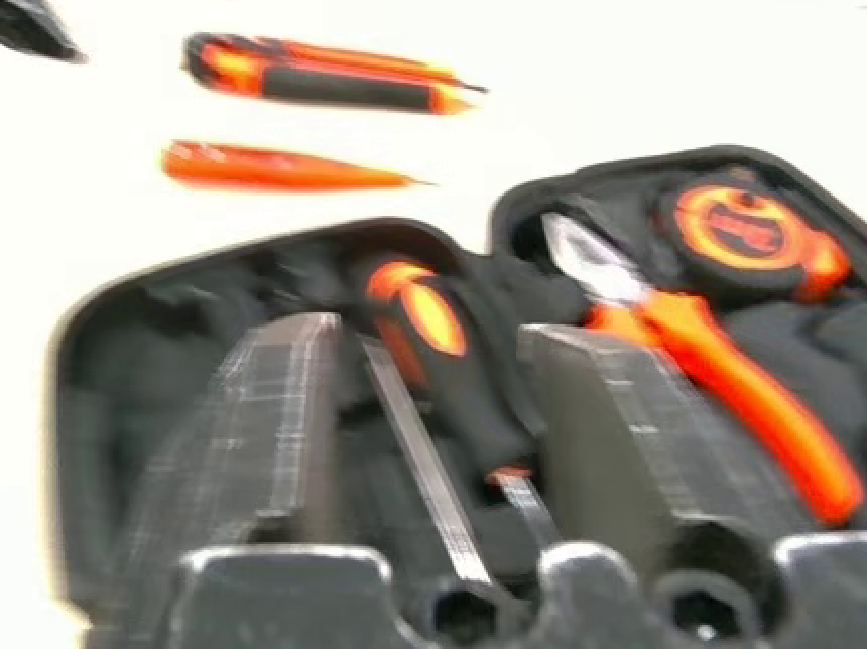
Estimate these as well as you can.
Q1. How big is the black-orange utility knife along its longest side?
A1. 144 millimeters.

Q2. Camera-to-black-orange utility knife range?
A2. 373 millimeters.

